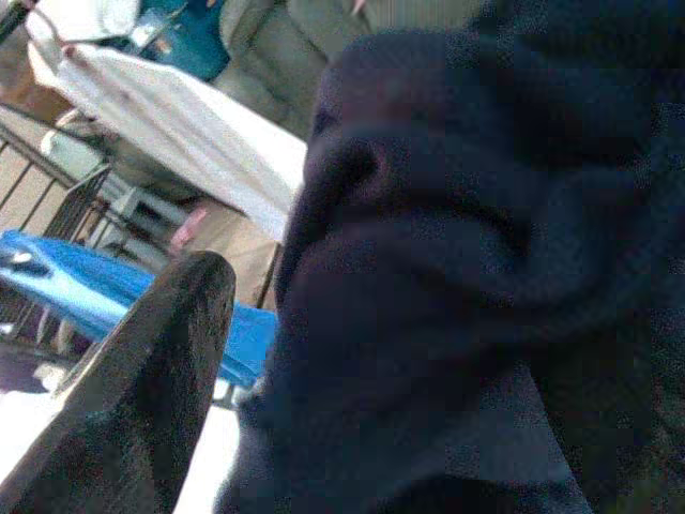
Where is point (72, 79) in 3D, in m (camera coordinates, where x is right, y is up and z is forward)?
(-0.456, 0.295, 0.713)

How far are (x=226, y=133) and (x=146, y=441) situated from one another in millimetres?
745

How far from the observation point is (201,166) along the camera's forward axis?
0.82 m

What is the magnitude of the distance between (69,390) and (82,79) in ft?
2.73

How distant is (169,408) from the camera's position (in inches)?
2.52

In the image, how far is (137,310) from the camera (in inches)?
2.75

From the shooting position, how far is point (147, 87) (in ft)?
2.28

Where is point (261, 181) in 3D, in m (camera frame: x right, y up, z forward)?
(-0.156, 0.139, 0.799)

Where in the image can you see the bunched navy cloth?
(450, 268)

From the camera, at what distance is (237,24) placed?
0.91 m

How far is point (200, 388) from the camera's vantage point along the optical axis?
76mm

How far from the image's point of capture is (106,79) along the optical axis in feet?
2.31

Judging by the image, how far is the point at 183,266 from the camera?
8.5 centimetres
